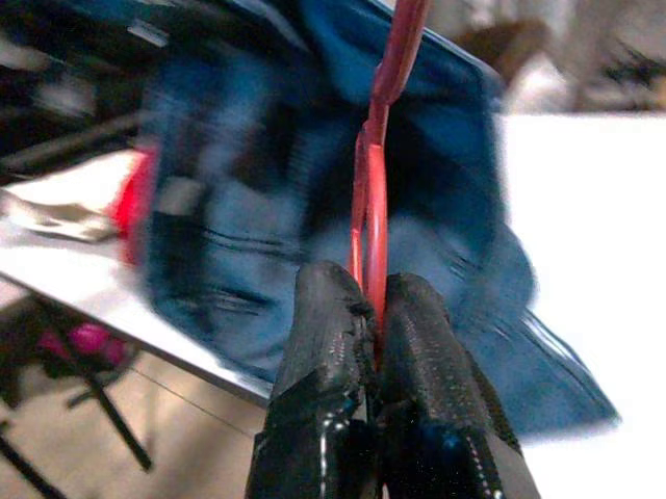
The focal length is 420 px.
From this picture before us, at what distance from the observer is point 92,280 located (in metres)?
0.47

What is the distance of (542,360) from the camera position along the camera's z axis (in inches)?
10.99

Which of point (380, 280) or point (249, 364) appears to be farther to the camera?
point (249, 364)

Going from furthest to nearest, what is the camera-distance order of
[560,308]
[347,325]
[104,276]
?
1. [104,276]
2. [560,308]
3. [347,325]

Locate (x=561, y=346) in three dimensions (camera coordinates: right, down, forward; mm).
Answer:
(165, 72, 305)

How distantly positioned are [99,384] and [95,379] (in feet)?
0.05

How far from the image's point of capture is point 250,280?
0.975 feet

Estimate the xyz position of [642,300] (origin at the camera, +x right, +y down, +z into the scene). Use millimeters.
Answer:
(241, 42, 329)

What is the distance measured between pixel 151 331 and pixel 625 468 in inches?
14.00

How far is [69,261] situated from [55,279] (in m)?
0.04

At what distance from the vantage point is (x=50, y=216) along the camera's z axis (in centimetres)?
55.5

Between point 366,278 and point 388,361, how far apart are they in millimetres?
21

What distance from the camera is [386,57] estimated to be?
0.09m

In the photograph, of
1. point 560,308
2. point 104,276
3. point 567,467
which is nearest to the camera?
point 567,467

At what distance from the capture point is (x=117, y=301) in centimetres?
42.9

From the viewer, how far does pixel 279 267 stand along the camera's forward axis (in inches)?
11.81

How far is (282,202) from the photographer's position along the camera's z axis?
11.29 inches

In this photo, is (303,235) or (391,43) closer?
(391,43)

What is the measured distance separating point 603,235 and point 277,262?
1.057 ft

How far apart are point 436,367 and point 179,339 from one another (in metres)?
0.34

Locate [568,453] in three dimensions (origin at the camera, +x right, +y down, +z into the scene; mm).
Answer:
(133, 117, 238)

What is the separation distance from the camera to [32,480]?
2.792 feet

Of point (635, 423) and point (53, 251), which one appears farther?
point (53, 251)
